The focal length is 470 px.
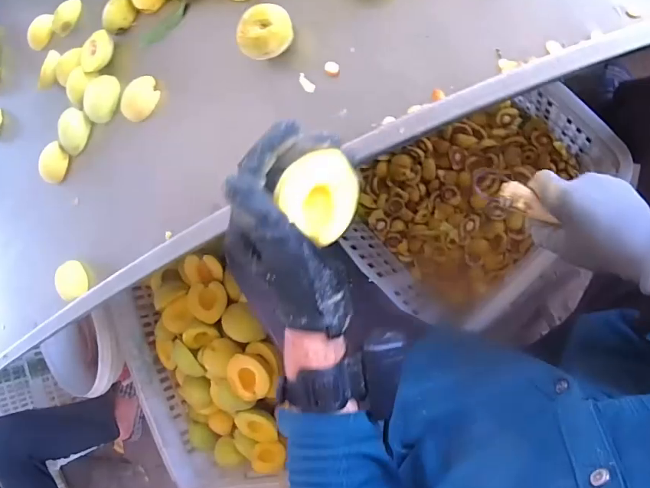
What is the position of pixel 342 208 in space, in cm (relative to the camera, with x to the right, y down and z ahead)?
(1.2, -2.6, 34.4)

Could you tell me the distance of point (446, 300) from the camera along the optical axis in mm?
722

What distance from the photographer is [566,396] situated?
324 mm

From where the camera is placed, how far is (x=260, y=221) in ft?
0.975

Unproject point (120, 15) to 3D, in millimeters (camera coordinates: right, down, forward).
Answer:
(-325, -327, 599)

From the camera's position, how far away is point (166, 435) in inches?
30.96

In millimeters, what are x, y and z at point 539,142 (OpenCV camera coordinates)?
(325, -160, 661)

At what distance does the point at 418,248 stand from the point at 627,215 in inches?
18.58

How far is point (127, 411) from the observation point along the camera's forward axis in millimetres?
1105

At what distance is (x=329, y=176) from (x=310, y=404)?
0.165m

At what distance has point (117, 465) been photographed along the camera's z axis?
1.185 m

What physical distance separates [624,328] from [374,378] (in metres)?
0.229

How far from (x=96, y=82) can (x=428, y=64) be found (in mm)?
475

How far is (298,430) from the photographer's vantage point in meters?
0.346

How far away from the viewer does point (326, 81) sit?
486mm

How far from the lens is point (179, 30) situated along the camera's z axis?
57.3 cm
